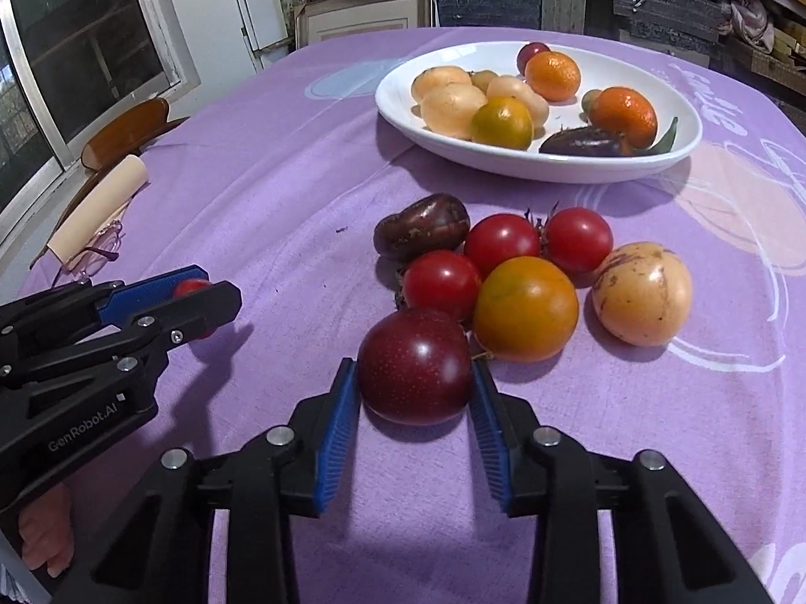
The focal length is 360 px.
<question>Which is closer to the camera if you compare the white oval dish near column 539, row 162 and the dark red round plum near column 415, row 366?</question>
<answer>dark red round plum</answer>
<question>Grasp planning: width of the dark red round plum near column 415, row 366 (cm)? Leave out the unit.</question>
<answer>4</answer>
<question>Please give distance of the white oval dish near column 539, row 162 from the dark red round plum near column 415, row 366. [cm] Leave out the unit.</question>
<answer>12</answer>
